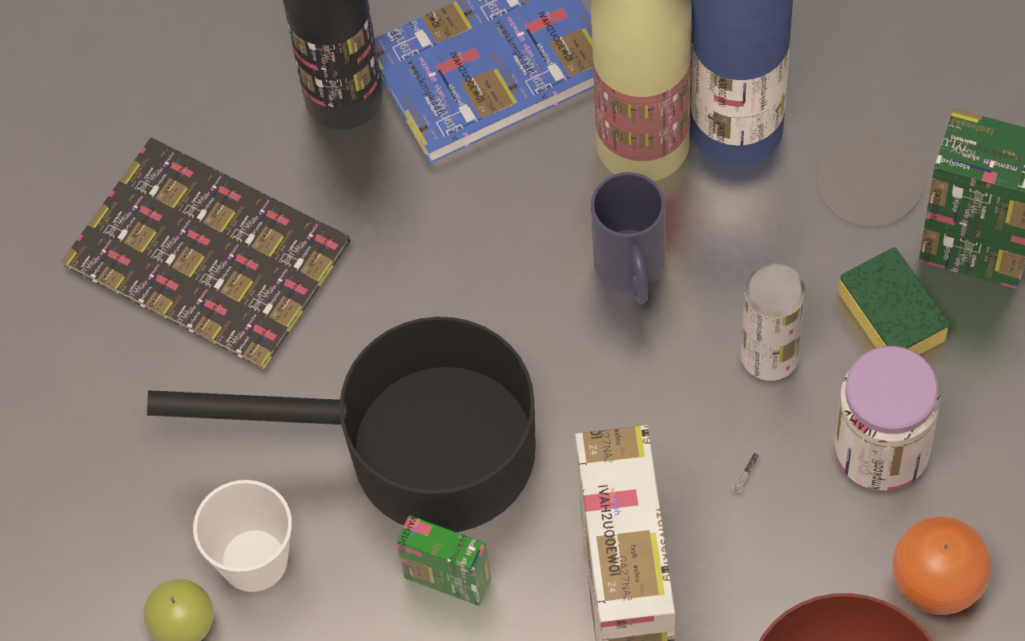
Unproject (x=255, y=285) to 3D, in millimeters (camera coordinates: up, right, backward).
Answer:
(32, -238, -2684)

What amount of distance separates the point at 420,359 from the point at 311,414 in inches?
5.57

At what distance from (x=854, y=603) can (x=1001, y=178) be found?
389mm

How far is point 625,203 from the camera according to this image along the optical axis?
2654 mm

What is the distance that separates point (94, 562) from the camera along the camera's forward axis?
2.579m

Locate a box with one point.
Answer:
(624,537)

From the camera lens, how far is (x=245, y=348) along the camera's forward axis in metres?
2.655

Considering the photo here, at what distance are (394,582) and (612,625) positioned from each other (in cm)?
31.5

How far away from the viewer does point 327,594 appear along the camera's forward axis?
2555mm

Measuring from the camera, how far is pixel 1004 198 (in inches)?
99.42

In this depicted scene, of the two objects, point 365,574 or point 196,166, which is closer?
point 365,574

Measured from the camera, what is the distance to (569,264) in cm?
269.1

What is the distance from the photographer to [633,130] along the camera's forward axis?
8.670ft

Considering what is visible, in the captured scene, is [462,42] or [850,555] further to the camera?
[462,42]

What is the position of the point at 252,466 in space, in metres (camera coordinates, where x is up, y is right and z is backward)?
(-0.131, -0.234, -2.614)

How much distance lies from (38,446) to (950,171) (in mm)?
852

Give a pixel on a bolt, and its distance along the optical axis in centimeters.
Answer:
(745, 473), 258.0 centimeters

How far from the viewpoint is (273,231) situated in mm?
2709
